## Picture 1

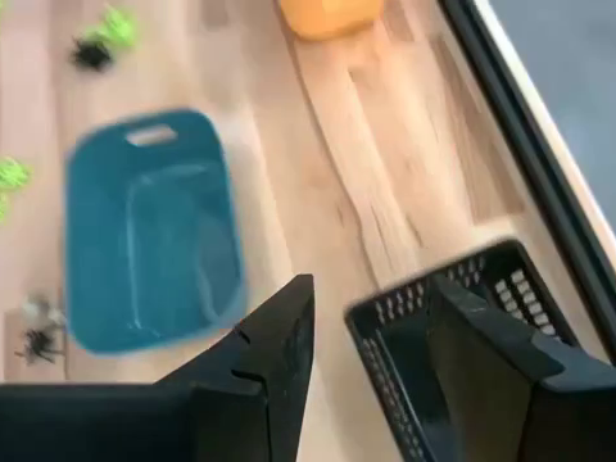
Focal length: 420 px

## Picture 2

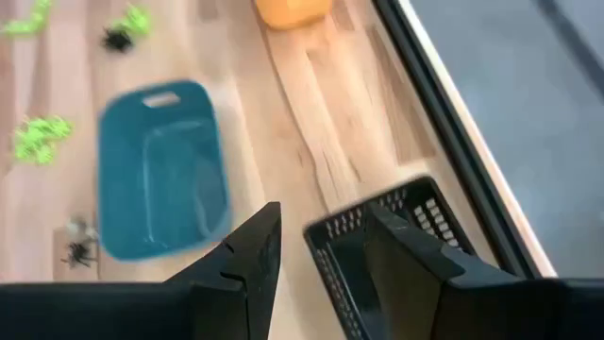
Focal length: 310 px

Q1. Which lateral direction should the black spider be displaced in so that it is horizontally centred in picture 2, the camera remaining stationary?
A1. right

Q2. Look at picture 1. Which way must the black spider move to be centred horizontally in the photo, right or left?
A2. right

